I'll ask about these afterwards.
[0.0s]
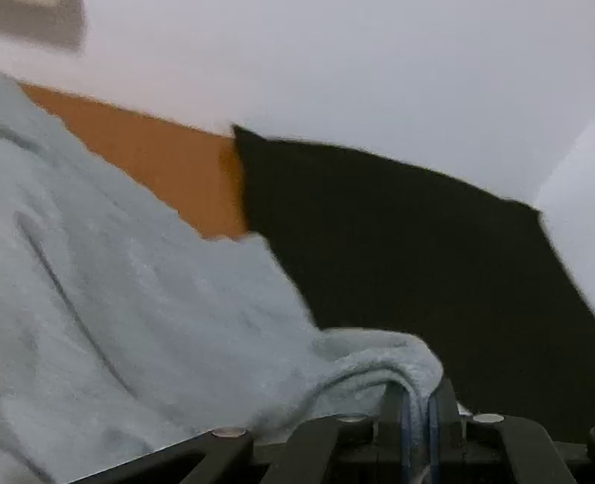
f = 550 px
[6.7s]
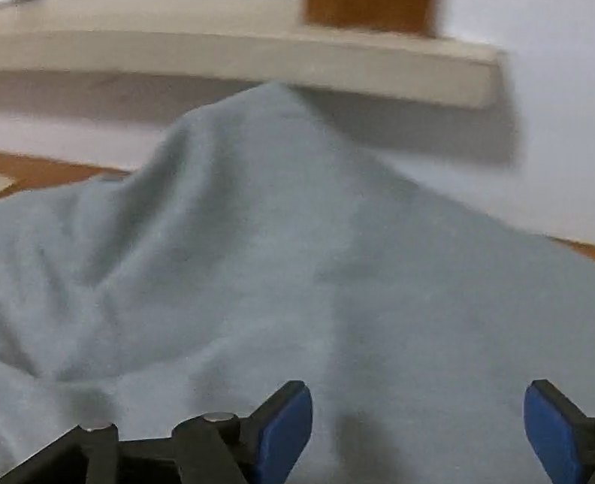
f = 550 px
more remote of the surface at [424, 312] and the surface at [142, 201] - the surface at [142, 201]
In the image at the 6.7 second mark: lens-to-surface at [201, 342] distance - 21cm
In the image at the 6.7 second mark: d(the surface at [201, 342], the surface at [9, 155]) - 28cm
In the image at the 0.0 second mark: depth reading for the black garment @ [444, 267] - 47cm
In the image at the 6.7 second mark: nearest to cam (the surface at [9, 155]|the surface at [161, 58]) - the surface at [161, 58]
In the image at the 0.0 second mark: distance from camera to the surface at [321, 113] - 53cm
